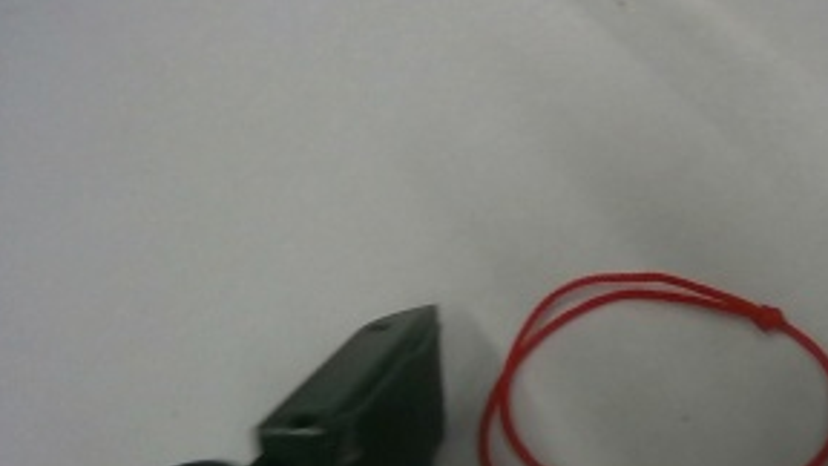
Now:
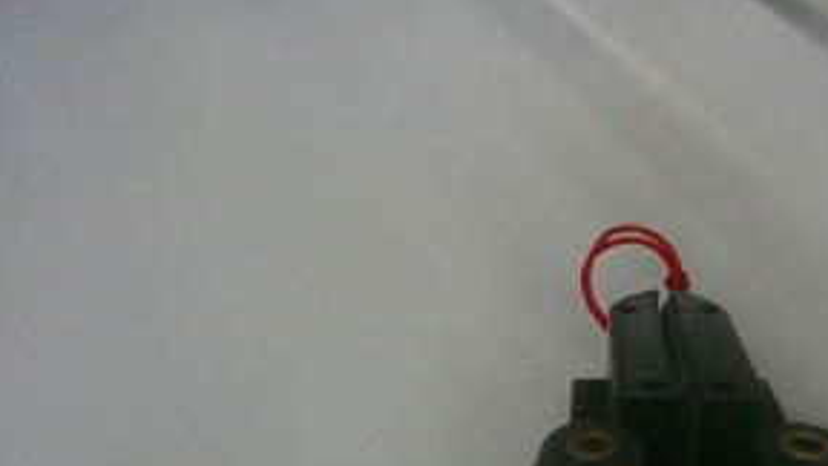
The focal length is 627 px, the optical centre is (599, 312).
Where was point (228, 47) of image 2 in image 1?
out of view
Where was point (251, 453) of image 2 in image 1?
[131, 430]
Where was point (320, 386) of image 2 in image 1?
[224, 343]
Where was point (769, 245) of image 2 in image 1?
[795, 157]
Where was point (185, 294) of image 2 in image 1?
[47, 230]
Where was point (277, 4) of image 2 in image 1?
out of view
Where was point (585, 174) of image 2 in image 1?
[562, 73]
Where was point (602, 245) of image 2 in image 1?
moved
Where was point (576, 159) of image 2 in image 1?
[551, 56]
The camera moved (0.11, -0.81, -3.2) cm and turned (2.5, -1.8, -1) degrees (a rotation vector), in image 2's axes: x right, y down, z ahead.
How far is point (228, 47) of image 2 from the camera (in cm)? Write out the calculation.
Match in image 1: out of view, so can't triangulate
Estimated depth ≈ 19.4 cm
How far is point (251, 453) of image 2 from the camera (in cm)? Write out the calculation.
Match in image 1: (131, 430)
Lens distortion: small
Without the rotation = (131, 430) rotated by (-2.5, 1.8, 1) degrees = (155, 448)
Parallax in x = 155 − 251 = -96 px
Pixels from centre = 155 − 599 = -444 px
Depth = (focal length × move right − pixels from centre × move ahead) ÷ parallax = (627 × 0.11 − (-444) × (-3.2)) ÷ (-96) = (68.97 − 1420.8) ÷ (-96) = -1351.83 ÷ (-96) = 14.1 cm
